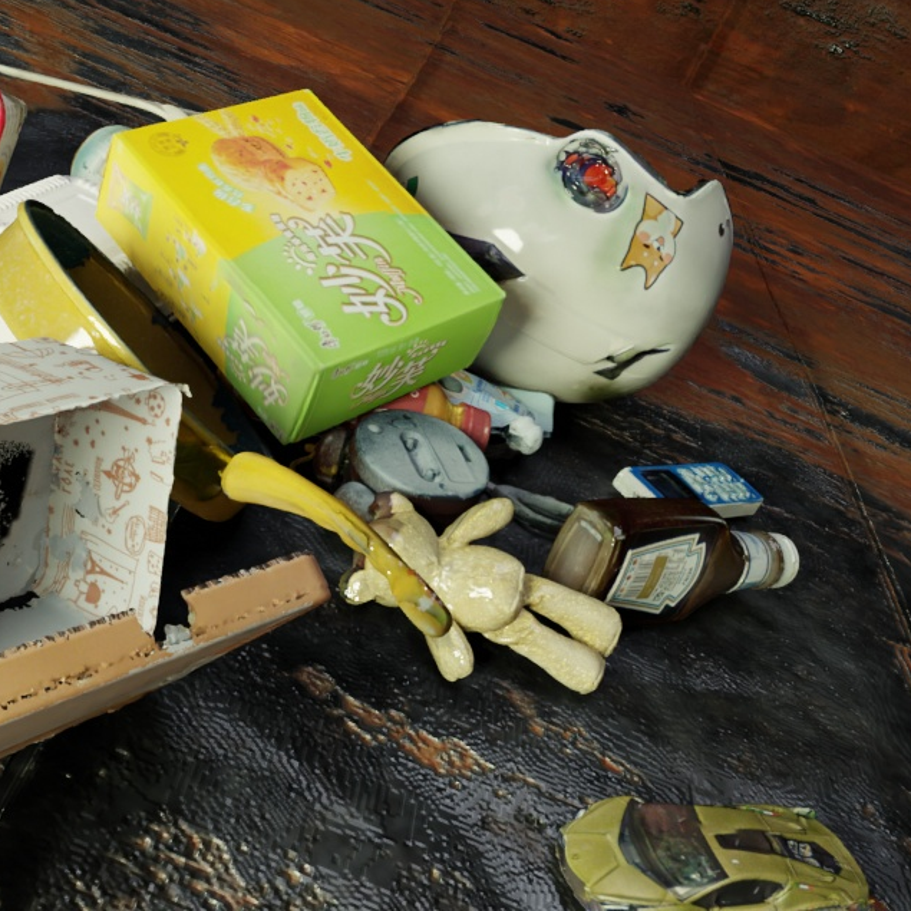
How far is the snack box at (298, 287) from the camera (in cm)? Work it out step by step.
Edges: (161, 122), (407, 391)
Physical size parallel to the image plane ≈ 22.3 cm
Size in pixels = √((407 - 161)² + (391 - 122)²) = 365 px
Focal length ≈ 1320 px
Distance = focal length · physical size / size in pixels = 1320 · 22.3 / 365 = 80.6 cm
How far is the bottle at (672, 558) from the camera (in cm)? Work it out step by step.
Edges: (577, 504), (784, 585)
Physical size parallel to the image plane ≈ 13.5 cm
Size in pixels = √((784 - 577)² + (585 - 504)²) = 222 px
Distance = focal length · physical size / size in pixels = 1320 · 13.5 / 222 = 80.3 cm
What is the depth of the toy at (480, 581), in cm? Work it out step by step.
Edges: (377, 506), (601, 680)
Physical size parallel to the image plane ≈ 15.3 cm
Size in pixels = √((601 - 377)² + (680 - 506)²) = 284 px
Distance = focal length · physical size / size in pixels = 1320 · 15.3 / 284 = 71.1 cm
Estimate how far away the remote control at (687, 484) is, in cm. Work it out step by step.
Edges: (618, 472), (762, 503)
Physical size parallel to the image plane ≈ 10.7 cm
Size in pixels = √((762 - 618)² + (503 - 472)²) = 147 px
Distance = focal length · physical size / size in pixels = 1320 · 10.7 / 147 = 96.1 cm
